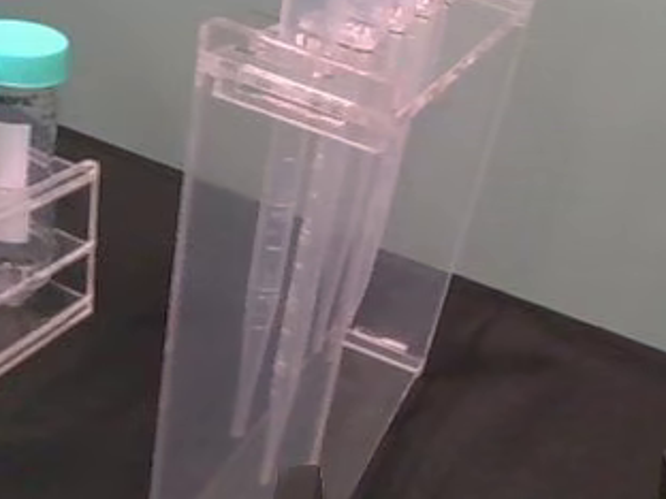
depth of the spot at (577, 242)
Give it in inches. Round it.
33in

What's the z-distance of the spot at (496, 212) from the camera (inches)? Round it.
34in

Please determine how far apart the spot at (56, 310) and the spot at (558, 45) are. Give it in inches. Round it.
21in

